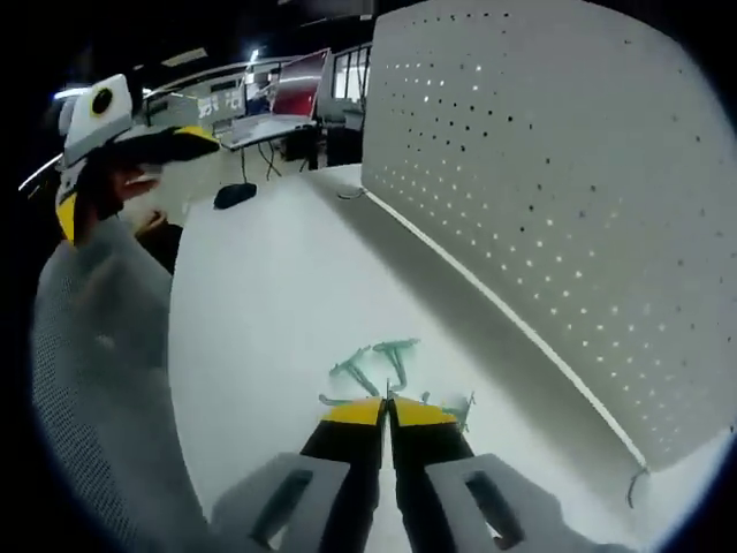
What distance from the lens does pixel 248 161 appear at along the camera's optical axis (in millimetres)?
2922

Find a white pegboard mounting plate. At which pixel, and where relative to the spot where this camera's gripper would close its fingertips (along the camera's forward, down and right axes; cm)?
(553, 184), offset (4.2, -14.4, 14.5)

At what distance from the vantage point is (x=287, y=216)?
39.4 centimetres

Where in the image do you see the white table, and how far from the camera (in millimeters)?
(265, 288), 268 millimeters

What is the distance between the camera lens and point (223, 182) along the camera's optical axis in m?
2.415

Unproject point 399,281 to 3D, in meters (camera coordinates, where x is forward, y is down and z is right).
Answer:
(0.296, -0.001, 0.020)

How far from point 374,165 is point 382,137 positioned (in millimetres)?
60

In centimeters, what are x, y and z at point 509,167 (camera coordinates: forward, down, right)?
(20.3, -11.6, 12.9)

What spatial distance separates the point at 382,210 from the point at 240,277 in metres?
0.268

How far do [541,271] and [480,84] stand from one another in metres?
0.211

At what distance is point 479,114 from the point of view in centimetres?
20.2

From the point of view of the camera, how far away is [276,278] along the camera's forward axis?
0.283 m

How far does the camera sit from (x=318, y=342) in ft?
0.734

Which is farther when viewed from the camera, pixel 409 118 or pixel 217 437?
pixel 409 118

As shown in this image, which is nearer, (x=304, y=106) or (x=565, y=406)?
(x=565, y=406)

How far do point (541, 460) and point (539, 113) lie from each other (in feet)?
1.035

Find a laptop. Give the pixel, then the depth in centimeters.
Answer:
[288,104], 61.8 centimeters

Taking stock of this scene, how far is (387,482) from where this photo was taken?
136 millimetres

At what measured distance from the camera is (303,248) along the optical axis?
330 mm

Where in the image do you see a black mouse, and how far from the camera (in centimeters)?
[236,194], 41.9 centimeters

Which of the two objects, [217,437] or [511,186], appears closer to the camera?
[217,437]
